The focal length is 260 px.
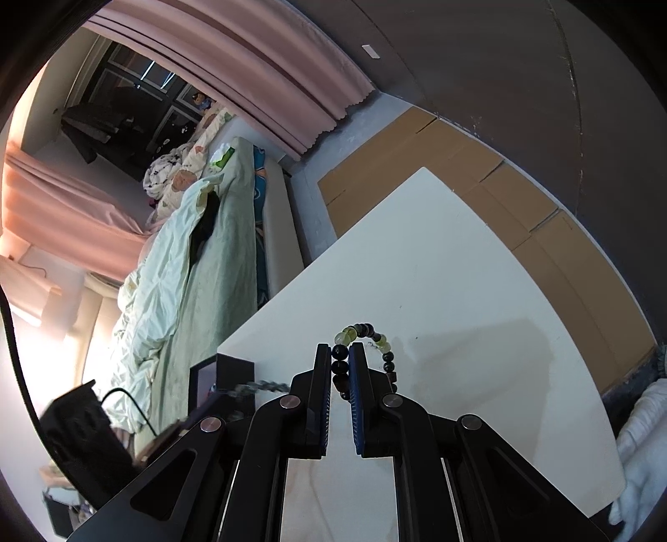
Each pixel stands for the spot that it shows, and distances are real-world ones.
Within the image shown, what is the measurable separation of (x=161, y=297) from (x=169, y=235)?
1.686ft

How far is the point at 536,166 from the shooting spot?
490mm

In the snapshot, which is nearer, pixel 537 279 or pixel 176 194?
pixel 537 279

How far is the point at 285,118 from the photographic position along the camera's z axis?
126.2 cm

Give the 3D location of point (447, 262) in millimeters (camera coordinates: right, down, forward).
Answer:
(94, -21, 204)

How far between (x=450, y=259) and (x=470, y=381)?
0.101 metres

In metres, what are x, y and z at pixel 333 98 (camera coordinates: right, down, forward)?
(-0.019, -1.131, 1.238)

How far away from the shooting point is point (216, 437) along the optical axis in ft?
0.190

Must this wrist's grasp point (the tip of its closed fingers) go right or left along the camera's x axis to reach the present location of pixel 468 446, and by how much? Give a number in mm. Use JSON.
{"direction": "right", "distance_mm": 36}

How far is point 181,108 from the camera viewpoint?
66.43 inches

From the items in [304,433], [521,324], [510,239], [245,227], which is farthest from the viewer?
[245,227]

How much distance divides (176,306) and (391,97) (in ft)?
5.028

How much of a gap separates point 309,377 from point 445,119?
116.8cm

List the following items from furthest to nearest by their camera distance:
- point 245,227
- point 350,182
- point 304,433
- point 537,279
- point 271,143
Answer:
point 271,143 > point 350,182 > point 245,227 > point 537,279 > point 304,433

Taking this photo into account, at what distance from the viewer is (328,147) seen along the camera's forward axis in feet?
4.653

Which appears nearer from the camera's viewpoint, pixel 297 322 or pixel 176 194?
pixel 297 322

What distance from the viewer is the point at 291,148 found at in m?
1.420

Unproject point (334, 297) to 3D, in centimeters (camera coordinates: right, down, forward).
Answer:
(-0.3, 1.1, 28.4)

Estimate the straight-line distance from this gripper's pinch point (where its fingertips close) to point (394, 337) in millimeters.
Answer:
101

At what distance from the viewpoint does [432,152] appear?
85.3cm

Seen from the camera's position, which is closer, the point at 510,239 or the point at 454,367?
the point at 454,367

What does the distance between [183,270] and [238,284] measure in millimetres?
281

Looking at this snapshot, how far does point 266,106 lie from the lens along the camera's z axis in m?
1.166

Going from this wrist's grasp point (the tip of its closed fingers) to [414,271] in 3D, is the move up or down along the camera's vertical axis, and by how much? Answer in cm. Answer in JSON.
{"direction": "up", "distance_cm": 5.1}

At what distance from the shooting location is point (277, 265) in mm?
786

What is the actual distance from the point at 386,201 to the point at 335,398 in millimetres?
220

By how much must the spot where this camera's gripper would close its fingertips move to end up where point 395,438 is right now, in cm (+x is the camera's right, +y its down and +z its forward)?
(1.6, 0.9, -6.4)
